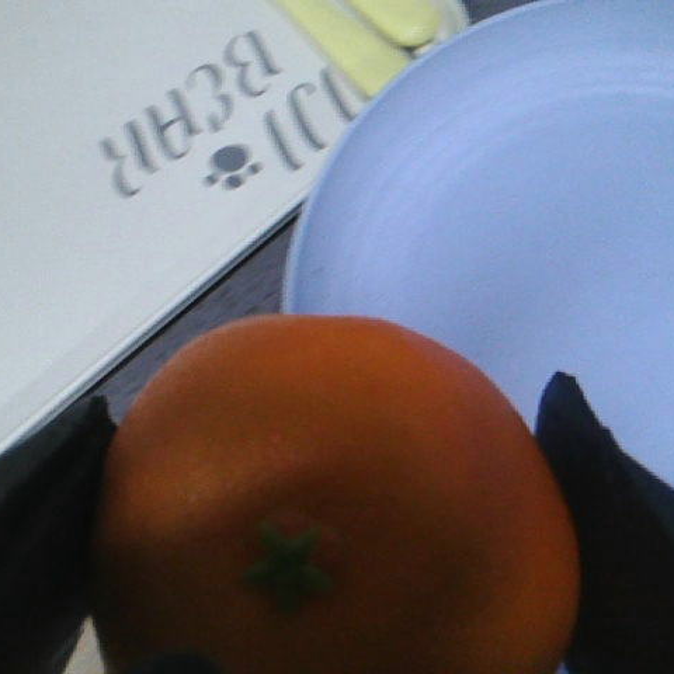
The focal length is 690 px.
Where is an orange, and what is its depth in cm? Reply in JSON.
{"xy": [330, 501], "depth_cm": 8.2}
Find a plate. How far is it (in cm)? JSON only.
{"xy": [563, 195], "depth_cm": 24.8}
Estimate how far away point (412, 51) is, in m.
0.27
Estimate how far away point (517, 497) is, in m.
0.09
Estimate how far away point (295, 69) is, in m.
0.28
